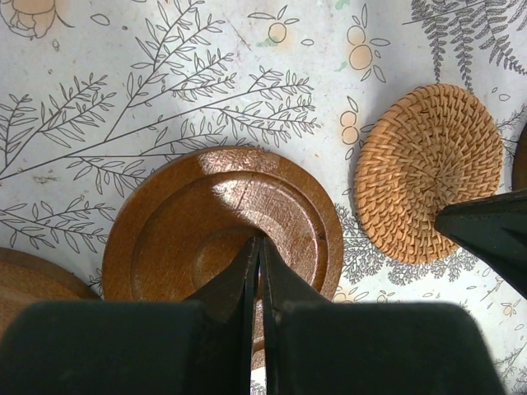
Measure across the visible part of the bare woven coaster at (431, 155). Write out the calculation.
True size ≈ 9.7 cm
Opposite edges: (374, 244), (476, 99)
Size in the image = √((476 − 374)² + (244 − 99)²) = 177 px
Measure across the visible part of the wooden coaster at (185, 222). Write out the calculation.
True size ≈ 9.8 cm
Opposite edges: (113, 225), (338, 221)
Size in the image = √((338 − 113)² + (225 − 221)²) = 225 px
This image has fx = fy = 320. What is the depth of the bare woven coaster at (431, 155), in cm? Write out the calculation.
Depth = focal length × true size / size in the image = 320 × 9.7 / 177 = 17.5 cm
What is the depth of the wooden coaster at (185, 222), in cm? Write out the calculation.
Depth = focal length × true size / size in the image = 320 × 9.8 / 225 = 13.9 cm
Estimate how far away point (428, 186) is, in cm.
17.3
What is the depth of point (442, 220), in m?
0.168
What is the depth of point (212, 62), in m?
0.132
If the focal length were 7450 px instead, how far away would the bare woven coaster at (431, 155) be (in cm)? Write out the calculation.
Depth = focal length × true size / size in the image = 7450 × 9.7 / 177 = 408.3 cm
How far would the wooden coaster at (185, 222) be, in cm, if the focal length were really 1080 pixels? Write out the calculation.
Depth = focal length × true size / size in the image = 1080 × 9.8 / 225 = 47.0 cm
